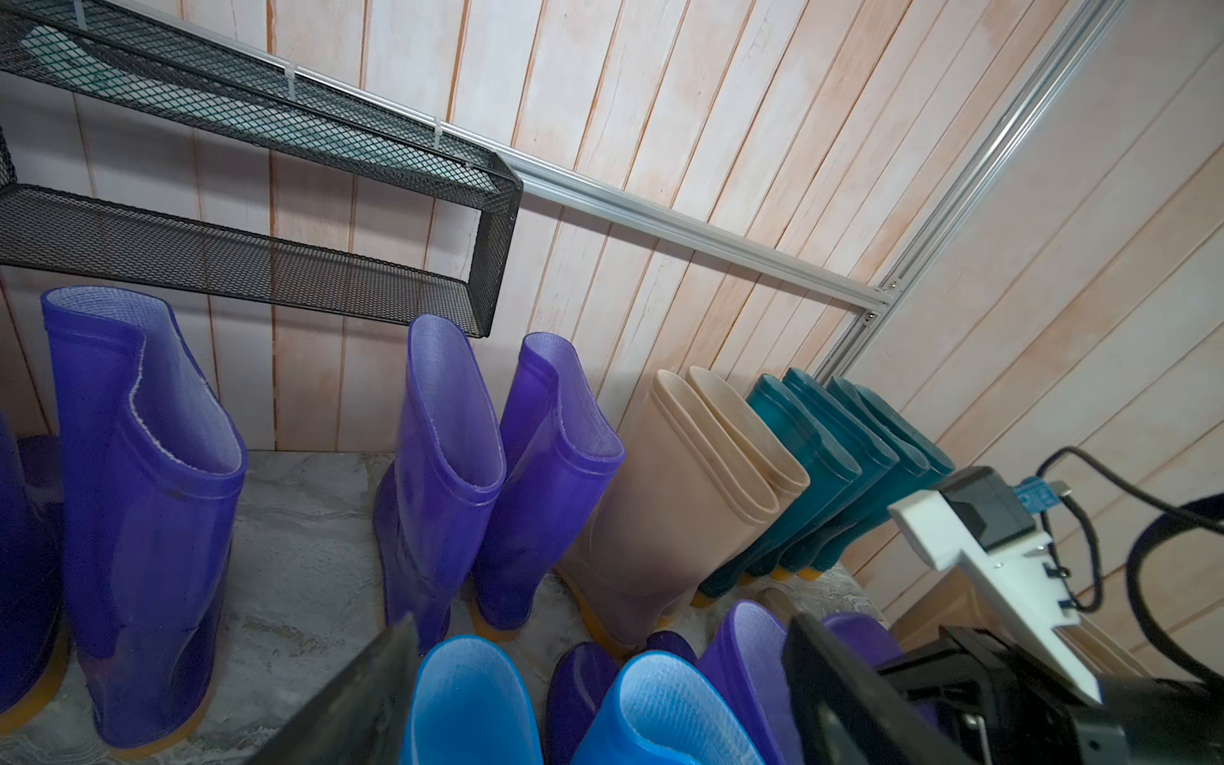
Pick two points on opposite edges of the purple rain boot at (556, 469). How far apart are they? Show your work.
Physical size ~ 25.2 cm
Edges: (527, 620), (578, 359)
Size in pixels = sqrt((578 - 527)**2 + (620 - 359)**2) = 266 px
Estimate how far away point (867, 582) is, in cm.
77.9
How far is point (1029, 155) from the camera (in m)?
0.636
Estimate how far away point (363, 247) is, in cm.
44.7
